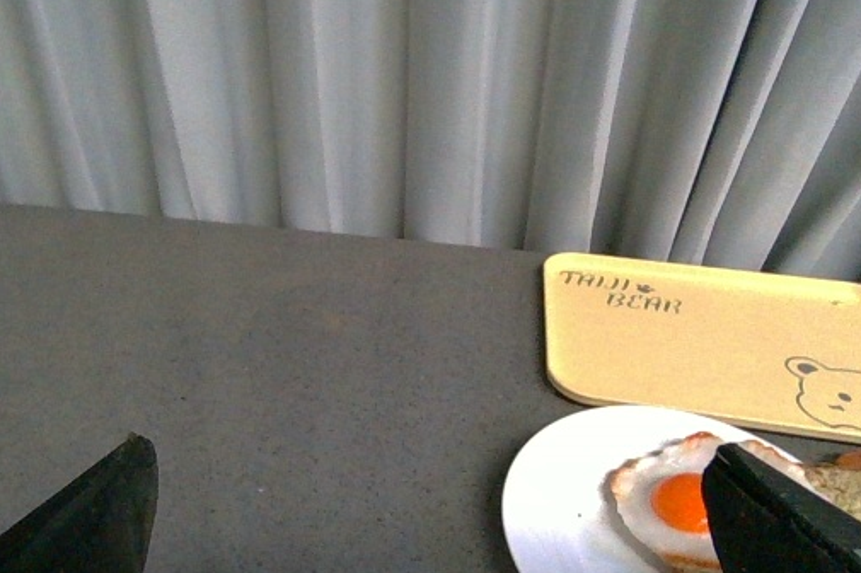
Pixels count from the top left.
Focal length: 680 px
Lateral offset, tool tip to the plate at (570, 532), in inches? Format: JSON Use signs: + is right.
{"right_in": 4.3}
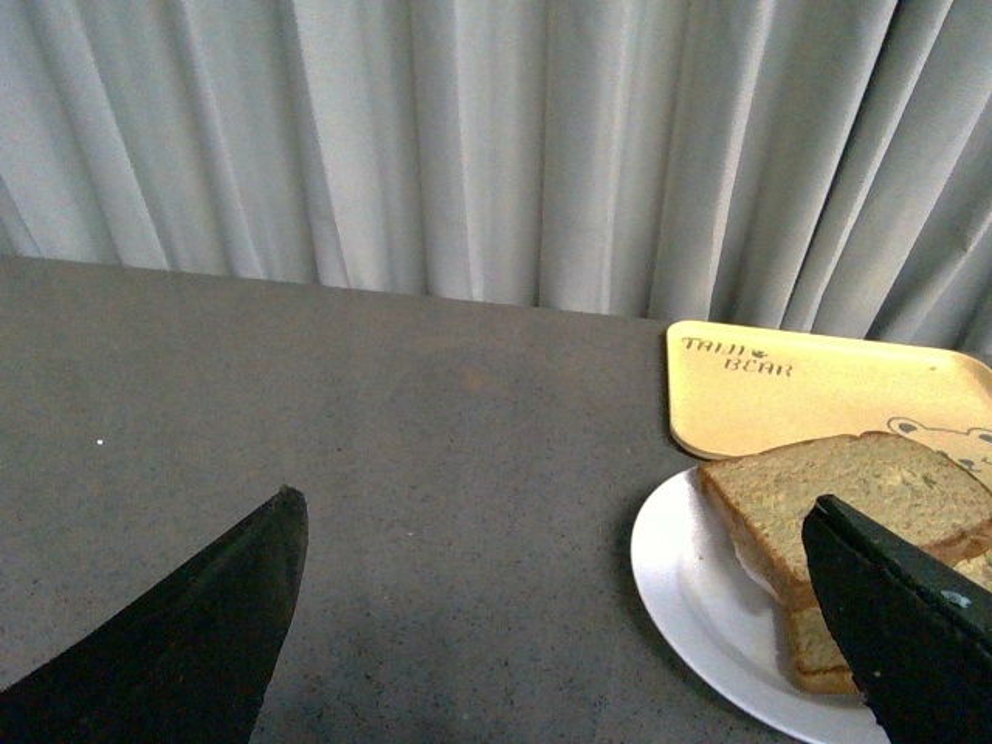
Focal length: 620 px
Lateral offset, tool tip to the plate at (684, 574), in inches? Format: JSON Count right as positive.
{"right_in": 4.2}
